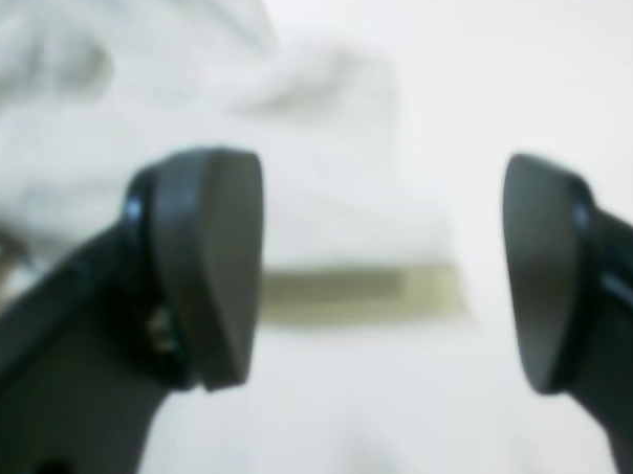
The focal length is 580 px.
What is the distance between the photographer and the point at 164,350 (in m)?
0.089

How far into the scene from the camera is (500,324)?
23.1 cm

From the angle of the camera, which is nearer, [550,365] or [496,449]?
[550,365]

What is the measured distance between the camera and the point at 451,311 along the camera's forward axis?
229 mm

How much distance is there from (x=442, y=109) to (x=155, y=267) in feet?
0.604

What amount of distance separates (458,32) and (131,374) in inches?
8.36

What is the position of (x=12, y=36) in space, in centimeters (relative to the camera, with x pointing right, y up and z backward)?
(-11.1, 7.4, -22.4)

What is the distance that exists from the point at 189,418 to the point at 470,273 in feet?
0.398

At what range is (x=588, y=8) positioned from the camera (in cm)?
25.4

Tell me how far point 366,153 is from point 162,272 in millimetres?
162

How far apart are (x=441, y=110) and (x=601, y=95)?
0.078m

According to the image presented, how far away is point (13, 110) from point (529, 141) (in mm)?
204

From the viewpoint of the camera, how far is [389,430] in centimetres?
21.9

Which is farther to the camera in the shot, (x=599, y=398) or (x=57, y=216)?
(x=57, y=216)

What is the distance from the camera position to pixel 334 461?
0.708ft

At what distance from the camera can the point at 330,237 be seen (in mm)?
228

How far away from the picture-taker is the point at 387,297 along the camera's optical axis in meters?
0.227

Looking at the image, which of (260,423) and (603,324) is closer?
(603,324)

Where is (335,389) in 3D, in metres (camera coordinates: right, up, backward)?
(0.008, -0.058, -0.219)

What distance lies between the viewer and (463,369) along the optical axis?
22.7 cm

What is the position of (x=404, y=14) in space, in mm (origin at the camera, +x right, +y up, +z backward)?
(38, 96, -243)
